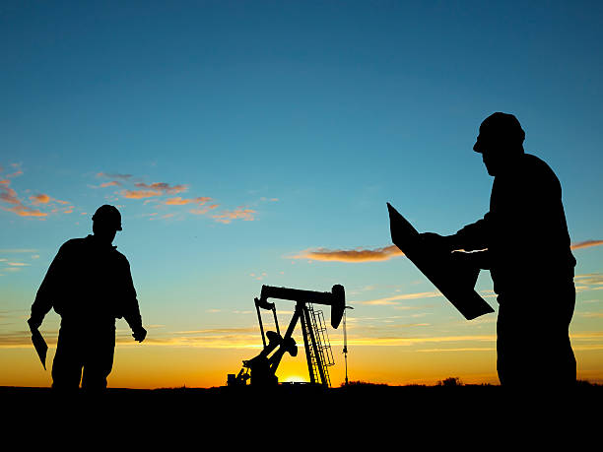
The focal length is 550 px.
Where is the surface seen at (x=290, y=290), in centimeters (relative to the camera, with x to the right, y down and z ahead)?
(-31, 179, 1509)

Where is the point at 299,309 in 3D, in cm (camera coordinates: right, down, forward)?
(-7, 227, 1485)

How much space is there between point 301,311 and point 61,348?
392 inches

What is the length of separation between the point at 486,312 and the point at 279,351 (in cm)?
1213

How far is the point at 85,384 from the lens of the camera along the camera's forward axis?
5383 mm

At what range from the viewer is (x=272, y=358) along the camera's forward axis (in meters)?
15.1

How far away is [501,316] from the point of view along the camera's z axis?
3549mm

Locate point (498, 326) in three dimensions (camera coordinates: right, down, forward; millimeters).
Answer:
(1277, 653, 3553)

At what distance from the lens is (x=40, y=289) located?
5398 mm

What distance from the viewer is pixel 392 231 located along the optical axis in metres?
3.97

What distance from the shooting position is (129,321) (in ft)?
19.1

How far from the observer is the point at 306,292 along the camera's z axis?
1502 centimetres

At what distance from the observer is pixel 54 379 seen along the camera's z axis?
207 inches

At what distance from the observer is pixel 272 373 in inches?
592
